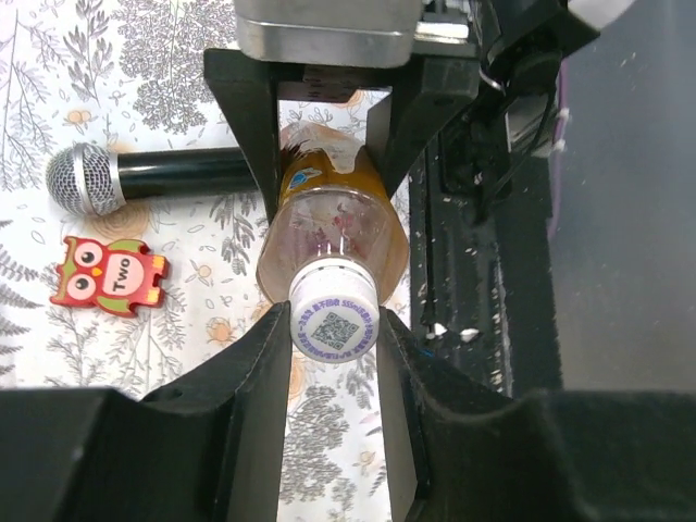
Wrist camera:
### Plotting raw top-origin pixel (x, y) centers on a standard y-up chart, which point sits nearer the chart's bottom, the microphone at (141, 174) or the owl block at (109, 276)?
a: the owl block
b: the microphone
b

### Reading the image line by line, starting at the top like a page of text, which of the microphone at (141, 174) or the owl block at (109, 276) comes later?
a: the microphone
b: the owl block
b

